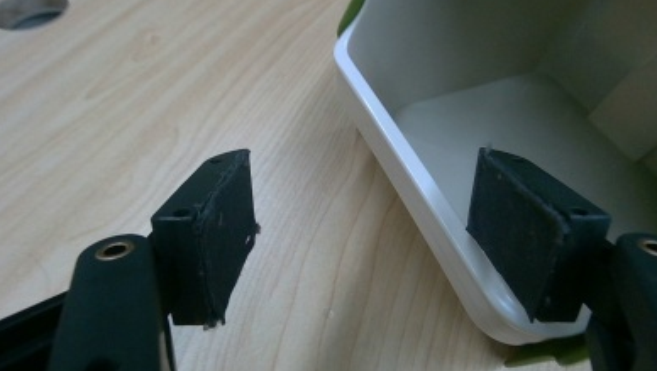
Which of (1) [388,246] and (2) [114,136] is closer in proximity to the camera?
(1) [388,246]

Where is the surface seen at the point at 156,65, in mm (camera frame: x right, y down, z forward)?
(-115, -80, 248)

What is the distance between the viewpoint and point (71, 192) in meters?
0.19

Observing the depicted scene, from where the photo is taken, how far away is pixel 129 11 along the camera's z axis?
0.28m

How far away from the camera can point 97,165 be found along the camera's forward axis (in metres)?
0.20

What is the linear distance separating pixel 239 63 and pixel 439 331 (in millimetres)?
205

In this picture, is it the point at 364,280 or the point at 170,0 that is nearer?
the point at 364,280

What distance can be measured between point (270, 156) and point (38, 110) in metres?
0.14

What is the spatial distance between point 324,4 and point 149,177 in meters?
0.20

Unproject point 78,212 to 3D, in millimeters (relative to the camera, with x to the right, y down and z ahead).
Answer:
(-125, 14, 186)

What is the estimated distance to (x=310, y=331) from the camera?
159mm

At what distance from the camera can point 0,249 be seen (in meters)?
0.17

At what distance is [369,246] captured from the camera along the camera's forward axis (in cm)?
18.1

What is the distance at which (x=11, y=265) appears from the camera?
0.561 ft

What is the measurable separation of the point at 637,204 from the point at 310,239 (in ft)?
0.58

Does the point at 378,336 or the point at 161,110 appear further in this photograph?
the point at 161,110

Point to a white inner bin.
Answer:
(488, 109)

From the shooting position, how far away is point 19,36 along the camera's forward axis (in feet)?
0.86
